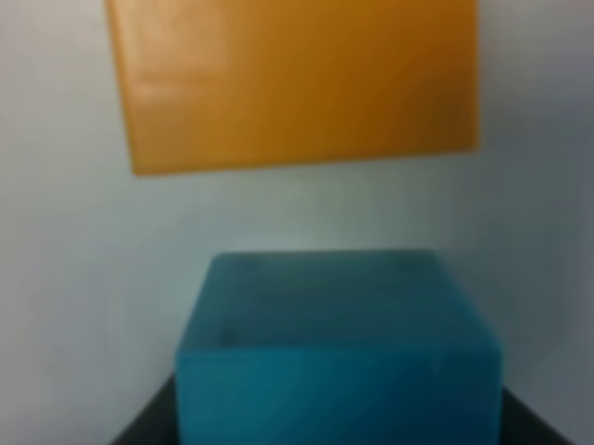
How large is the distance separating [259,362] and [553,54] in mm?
72

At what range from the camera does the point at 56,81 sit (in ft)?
0.36

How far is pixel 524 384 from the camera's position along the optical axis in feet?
0.41

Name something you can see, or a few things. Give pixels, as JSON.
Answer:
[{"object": "orange cube", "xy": [290, 64]}, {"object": "blue cube", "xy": [338, 362]}]

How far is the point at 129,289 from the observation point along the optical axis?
0.12 meters

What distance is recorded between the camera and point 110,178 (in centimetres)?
11.3

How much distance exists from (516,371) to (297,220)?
2.01 inches

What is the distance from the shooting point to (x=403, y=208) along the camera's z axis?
0.12 metres

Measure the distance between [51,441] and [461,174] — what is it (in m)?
0.08

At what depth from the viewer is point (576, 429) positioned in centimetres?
10.8

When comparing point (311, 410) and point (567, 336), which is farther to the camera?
point (567, 336)

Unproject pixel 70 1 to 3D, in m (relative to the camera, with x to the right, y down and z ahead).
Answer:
(-0.037, -0.036, 0.107)

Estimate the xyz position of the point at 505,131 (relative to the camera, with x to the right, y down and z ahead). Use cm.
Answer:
(3.6, -1.6, 11.4)

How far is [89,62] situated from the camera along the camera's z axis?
0.357 feet

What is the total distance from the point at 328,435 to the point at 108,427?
5.6 centimetres

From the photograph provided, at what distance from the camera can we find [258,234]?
116mm

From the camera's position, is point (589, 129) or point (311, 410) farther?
point (589, 129)
